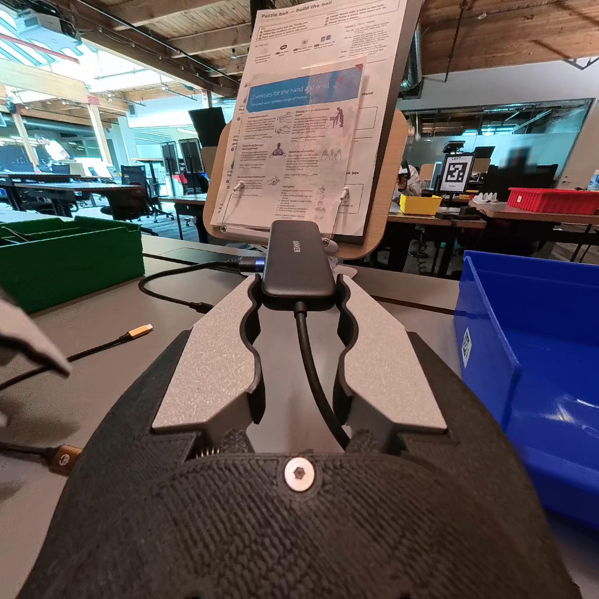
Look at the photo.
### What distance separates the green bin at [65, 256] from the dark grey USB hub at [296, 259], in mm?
426 mm.

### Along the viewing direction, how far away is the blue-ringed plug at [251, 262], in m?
0.157 m.

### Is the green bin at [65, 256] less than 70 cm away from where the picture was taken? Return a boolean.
True

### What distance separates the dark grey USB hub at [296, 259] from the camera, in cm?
15.4 cm.

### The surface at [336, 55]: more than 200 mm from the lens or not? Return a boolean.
True

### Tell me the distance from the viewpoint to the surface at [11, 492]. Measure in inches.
6.5 in.

